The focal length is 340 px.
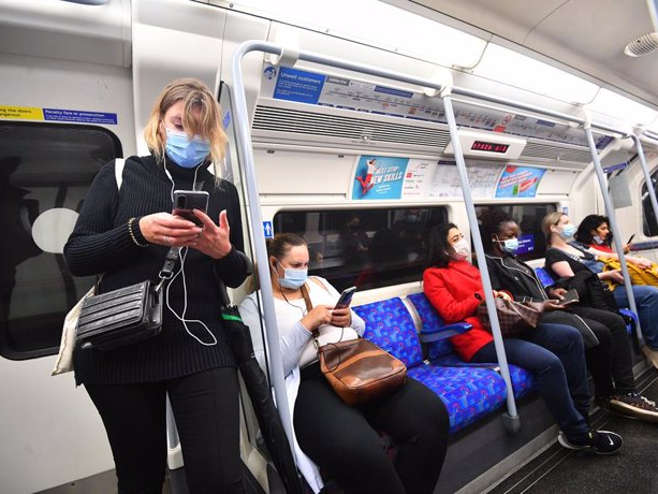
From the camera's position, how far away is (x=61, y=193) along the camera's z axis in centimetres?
207

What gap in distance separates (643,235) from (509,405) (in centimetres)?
556

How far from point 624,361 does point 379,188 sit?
2463 millimetres

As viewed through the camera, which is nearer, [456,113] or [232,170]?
[232,170]

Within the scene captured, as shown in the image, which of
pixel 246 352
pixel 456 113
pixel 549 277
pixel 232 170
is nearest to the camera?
pixel 246 352

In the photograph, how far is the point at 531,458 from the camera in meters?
2.27

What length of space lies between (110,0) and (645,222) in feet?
24.9

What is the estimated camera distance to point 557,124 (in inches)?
153

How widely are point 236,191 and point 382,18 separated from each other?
5.48 feet

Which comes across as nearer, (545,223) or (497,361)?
(497,361)

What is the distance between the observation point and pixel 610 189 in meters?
4.94

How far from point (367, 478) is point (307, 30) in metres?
2.45

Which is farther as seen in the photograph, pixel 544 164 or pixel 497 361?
pixel 544 164

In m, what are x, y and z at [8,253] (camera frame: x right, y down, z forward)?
(-1.87, 0.04, 1.96)

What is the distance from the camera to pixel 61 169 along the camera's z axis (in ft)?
6.77

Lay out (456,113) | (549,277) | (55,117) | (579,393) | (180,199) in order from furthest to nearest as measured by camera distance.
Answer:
(549,277)
(456,113)
(579,393)
(55,117)
(180,199)

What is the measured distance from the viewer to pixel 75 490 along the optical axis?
6.74 ft

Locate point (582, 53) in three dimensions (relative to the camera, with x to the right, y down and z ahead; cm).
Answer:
(236, -181, 312)

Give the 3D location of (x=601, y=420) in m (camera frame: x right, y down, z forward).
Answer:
(2.14, 1.36, 2.63)

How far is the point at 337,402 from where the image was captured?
5.27 feet

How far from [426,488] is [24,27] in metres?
2.97

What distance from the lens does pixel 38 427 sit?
196 cm

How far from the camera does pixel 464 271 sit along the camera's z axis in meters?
2.87
